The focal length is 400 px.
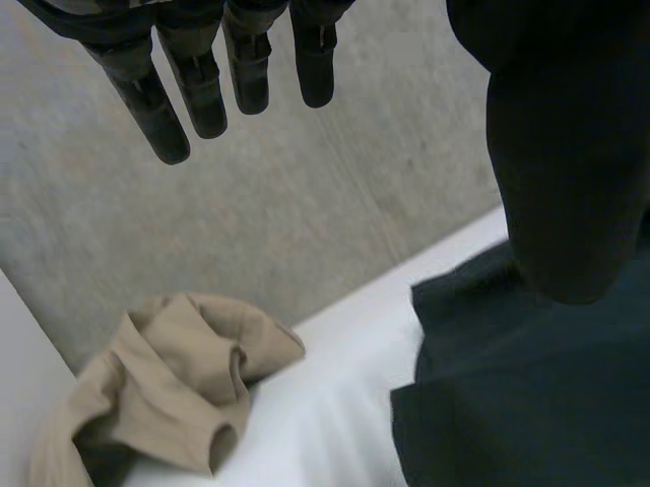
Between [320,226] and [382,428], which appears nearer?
[382,428]

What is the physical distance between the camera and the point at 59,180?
24.58 inches

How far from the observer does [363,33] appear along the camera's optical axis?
67.8cm

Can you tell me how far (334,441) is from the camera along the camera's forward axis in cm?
31.9

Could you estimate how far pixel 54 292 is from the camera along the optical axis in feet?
2.089

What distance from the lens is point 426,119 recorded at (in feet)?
2.319

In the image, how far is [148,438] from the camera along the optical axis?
0.393 m

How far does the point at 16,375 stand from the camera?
532mm

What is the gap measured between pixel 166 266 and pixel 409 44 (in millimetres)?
566

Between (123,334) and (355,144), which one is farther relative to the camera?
(355,144)

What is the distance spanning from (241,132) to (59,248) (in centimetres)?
34.6

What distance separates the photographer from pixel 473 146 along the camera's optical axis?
0.725 m

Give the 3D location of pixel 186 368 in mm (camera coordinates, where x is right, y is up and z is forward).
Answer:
(-149, -130, 422)

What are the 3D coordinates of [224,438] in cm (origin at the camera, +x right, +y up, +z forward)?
(-10.0, -19.0, 39.0)

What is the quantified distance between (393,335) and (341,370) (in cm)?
7.1

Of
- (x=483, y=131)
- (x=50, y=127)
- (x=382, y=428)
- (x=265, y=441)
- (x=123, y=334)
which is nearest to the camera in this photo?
(x=382, y=428)

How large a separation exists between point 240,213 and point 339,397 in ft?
1.263
